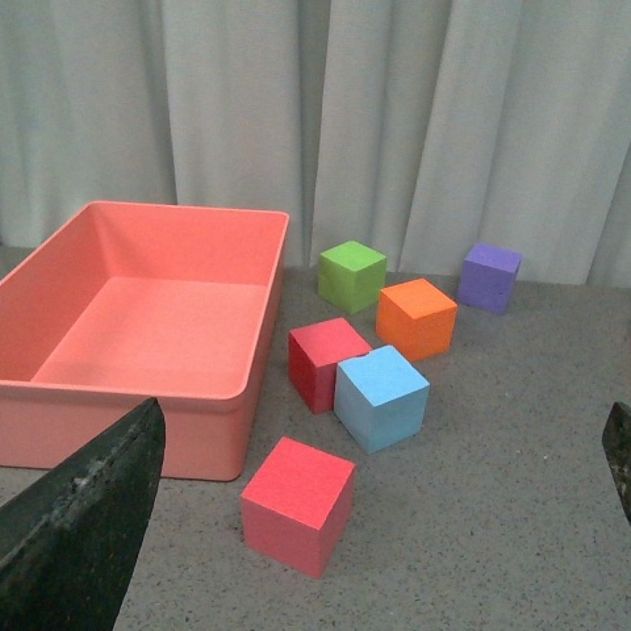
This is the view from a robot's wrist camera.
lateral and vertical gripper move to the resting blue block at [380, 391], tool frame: 3 cm right; 20 cm down.
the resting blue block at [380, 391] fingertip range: 33 cm.
